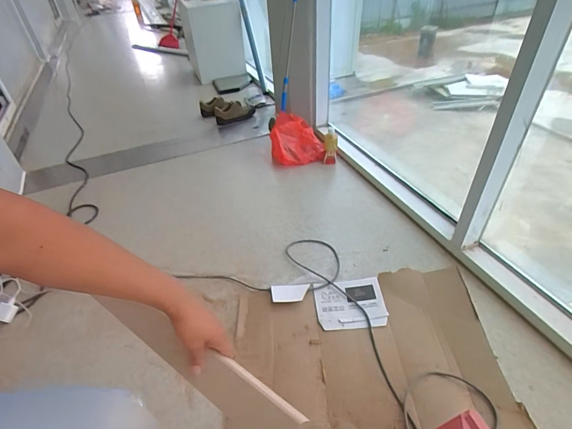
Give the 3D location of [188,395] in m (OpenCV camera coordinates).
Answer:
(-0.255, 0.473, 0.867)

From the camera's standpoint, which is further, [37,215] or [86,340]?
[86,340]

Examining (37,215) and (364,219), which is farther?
(364,219)

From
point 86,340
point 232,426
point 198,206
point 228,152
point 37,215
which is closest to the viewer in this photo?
point 37,215

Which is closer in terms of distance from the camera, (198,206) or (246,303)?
(246,303)

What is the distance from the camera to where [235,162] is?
5.871 feet

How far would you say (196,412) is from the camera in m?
0.84

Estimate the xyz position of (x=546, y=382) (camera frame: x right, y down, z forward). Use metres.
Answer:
(0.637, 0.412, 0.840)

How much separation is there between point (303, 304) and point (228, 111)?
4.614 ft

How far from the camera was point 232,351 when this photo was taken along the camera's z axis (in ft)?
1.79

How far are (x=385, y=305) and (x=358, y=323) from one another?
100 millimetres

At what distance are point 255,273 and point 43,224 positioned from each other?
2.747 feet

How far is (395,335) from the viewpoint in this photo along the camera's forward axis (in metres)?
0.95

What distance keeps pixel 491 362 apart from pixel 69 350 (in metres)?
1.16

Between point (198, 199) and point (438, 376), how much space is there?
1159 millimetres

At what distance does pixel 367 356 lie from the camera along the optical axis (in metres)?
0.92

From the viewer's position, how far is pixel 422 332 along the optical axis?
3.095 ft

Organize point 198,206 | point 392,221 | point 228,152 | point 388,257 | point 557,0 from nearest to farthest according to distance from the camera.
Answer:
point 557,0 → point 388,257 → point 392,221 → point 198,206 → point 228,152

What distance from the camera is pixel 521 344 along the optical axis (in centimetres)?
91.7

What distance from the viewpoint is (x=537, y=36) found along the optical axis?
28.87 inches

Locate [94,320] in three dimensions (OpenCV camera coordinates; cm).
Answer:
(-59.3, 32.8, 102.9)

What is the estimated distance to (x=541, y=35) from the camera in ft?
2.38

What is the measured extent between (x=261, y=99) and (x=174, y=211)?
1.07m
